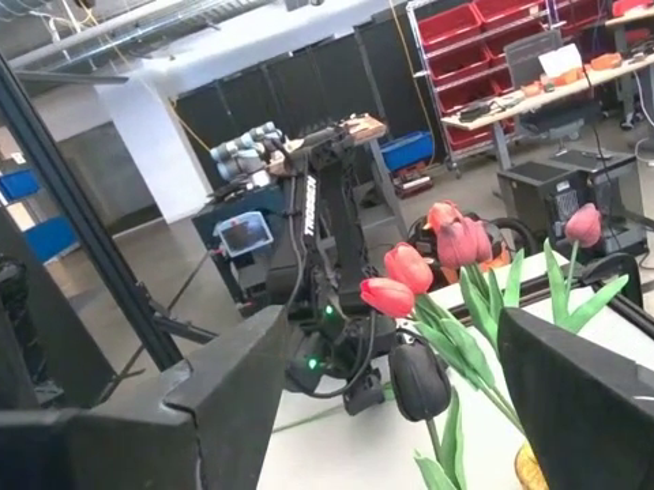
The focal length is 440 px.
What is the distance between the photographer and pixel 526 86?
10.714 feet

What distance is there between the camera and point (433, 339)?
369 millimetres

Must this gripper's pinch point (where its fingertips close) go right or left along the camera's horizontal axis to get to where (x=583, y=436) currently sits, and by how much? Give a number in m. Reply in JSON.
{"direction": "right", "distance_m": 0.026}

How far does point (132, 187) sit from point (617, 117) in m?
4.99

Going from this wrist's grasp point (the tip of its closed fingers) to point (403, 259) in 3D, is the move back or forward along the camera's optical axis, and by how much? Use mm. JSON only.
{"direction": "forward", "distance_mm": 265}

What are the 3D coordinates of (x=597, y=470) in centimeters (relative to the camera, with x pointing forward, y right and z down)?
(6.7, 4.3, 3.6)

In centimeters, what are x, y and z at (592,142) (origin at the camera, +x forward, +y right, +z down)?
(326.3, 205.5, -79.8)

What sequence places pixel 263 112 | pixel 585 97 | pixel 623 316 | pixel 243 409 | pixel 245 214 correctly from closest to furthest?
pixel 243 409, pixel 623 316, pixel 245 214, pixel 585 97, pixel 263 112

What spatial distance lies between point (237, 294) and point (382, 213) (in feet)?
3.87

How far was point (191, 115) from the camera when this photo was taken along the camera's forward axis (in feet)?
14.76

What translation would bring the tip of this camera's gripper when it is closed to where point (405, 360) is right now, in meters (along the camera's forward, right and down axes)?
(0.143, 0.028, 0.048)

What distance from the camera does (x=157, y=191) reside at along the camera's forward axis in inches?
198.99

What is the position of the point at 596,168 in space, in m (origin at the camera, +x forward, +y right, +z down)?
(2.035, 1.302, -0.372)

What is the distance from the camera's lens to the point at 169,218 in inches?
203.28

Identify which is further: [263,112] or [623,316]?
[263,112]

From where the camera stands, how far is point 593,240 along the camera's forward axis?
426 mm

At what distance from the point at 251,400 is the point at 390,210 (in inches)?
125.18

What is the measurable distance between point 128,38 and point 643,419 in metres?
5.06

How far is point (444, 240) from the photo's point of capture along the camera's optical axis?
1.293 ft

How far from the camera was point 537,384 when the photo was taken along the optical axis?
0.277ft

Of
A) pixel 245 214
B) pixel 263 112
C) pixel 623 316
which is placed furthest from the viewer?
pixel 263 112

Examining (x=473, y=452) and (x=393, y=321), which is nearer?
(x=473, y=452)

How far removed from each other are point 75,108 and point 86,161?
55.3 cm

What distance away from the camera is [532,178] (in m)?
2.22

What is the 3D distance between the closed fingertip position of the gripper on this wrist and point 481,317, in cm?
31.3

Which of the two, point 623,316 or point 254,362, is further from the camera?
point 623,316

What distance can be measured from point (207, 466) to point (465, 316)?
77.4 centimetres
